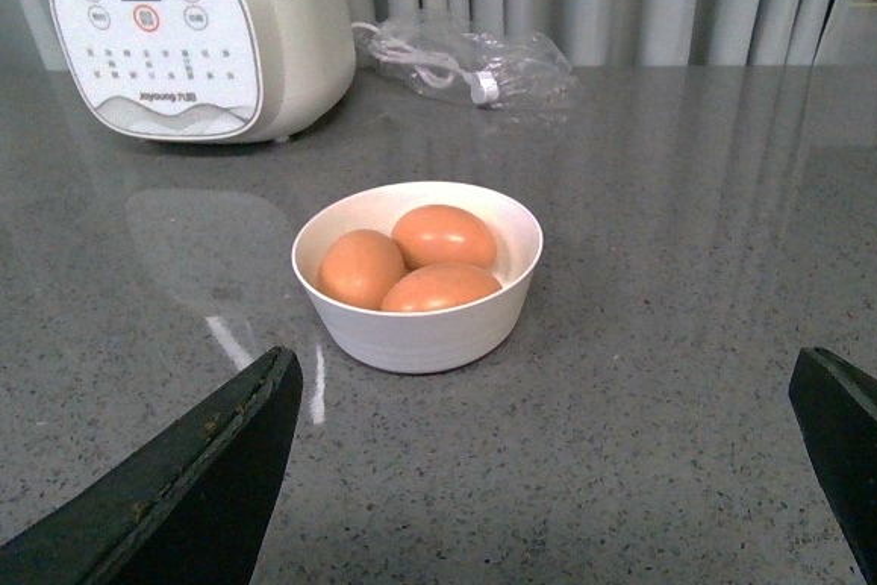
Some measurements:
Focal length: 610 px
Operator: Is the white bowl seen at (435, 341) left or right of the gripper, and by how much, in centimeters?
Robot: left: 2.9 cm
Operator: What forward distance along the gripper's axis separates the fingertips from the white bowl, in centimeters?
Robot: 11.7 cm
